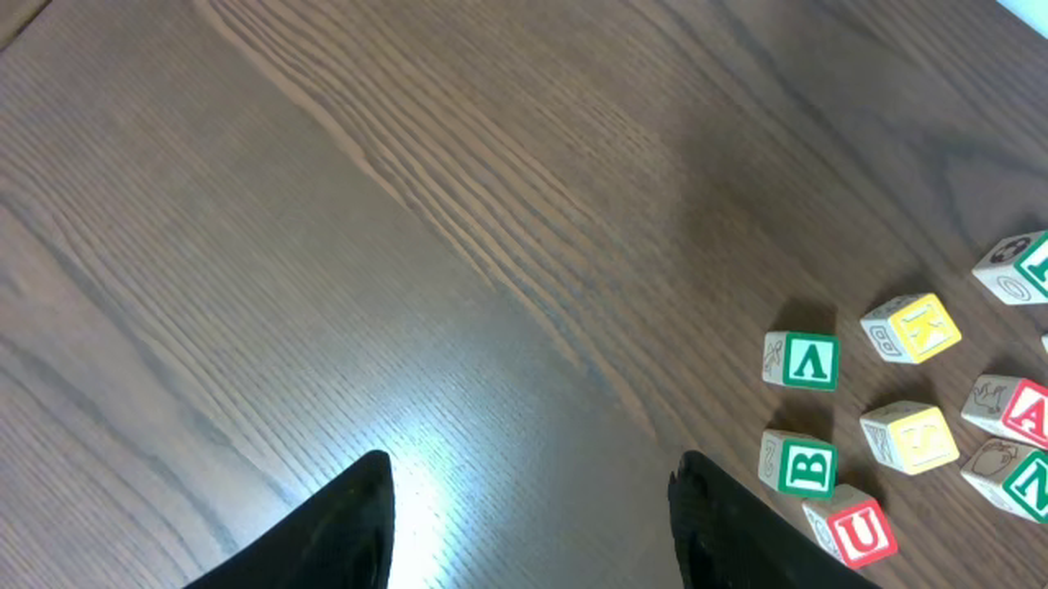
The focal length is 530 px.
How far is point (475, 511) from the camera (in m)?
0.331
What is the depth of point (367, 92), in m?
0.357
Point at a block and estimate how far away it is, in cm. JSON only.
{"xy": [904, 427], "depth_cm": 29.0}
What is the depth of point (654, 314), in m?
0.333
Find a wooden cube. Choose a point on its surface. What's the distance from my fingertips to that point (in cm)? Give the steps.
Where the fingertips would meet: pixel (522, 483), depth ≈ 9.5 cm
Wooden cube: pixel (1006, 408), depth ≈ 28.8 cm
Forward = object depth - fingertip depth = 28.8 - 9.5 = 19.3 cm
Right of the fingertips ≈ 26.3 cm
Down from the fingertips ≈ 2.8 cm
Total distance = √(forward² + right² + down²) = √(19.3² + 26.3² + 2.8²) = 32.7 cm
